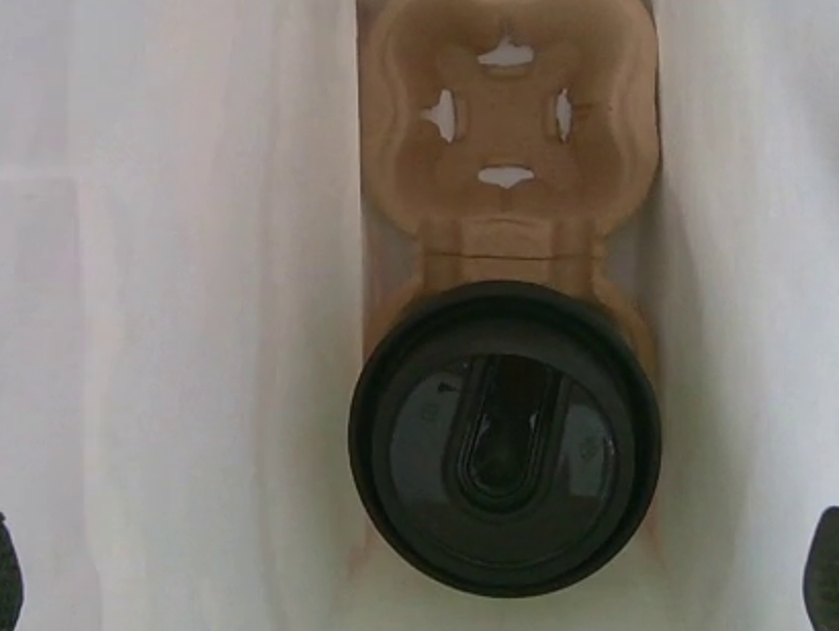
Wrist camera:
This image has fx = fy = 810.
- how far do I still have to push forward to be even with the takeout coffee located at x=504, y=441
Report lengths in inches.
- 4.1 in
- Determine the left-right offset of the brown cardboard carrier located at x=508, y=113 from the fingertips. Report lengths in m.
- right by 0.041 m
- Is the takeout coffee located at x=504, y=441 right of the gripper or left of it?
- right
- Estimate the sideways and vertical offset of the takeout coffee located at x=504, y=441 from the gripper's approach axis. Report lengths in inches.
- right by 1.1 in and down by 2.7 in
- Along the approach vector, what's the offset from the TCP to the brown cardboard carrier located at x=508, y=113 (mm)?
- 241 mm
